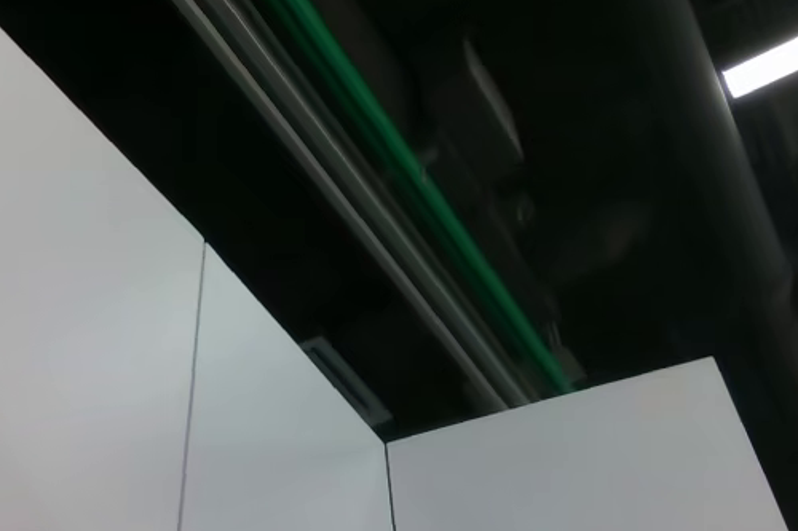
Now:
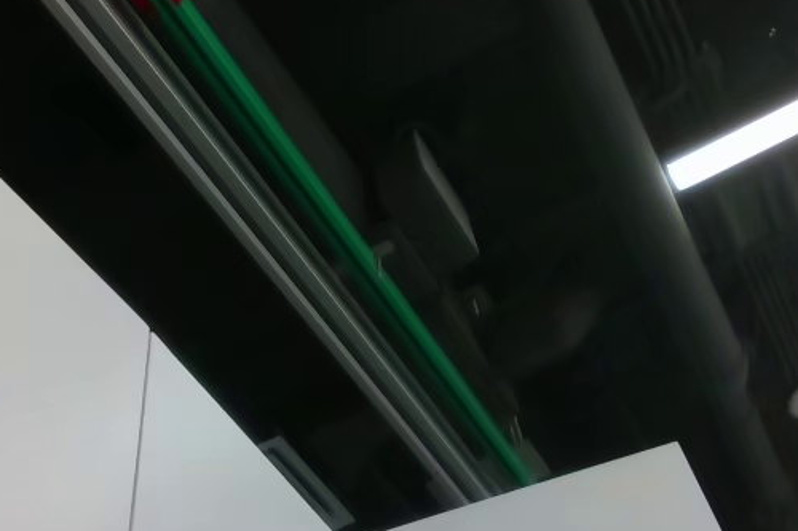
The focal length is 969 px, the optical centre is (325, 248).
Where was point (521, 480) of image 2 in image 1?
[558, 386]
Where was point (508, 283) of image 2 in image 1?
[552, 190]
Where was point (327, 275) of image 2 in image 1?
[371, 180]
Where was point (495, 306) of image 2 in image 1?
[538, 214]
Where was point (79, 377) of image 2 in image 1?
[138, 287]
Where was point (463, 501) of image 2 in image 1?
[500, 405]
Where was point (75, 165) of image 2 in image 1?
[124, 66]
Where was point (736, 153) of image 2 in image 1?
[795, 61]
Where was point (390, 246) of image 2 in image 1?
[435, 153]
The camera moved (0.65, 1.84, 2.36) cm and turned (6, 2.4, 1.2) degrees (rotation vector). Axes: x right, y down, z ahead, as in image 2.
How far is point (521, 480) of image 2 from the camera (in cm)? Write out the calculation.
Match in image 1: (558, 386)
Lens distortion: small
Without the rotation = (558, 386) rotated by (-6, -2.4, -1.2) degrees = (524, 485)
Disparity in y = 485 - 480 = 5 px, too small to triangulate
Depth by eye ≈ 317.2 cm
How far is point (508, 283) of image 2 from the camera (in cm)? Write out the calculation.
Match in image 1: (552, 190)
Lens distortion: small
Without the rotation = (552, 190) rotated by (-6, -2.4, -1.2) degrees = (509, 287)
Disparity in y = 287 - 283 = 4 px, too small to triangulate
Depth by eye ≈ 326.0 cm
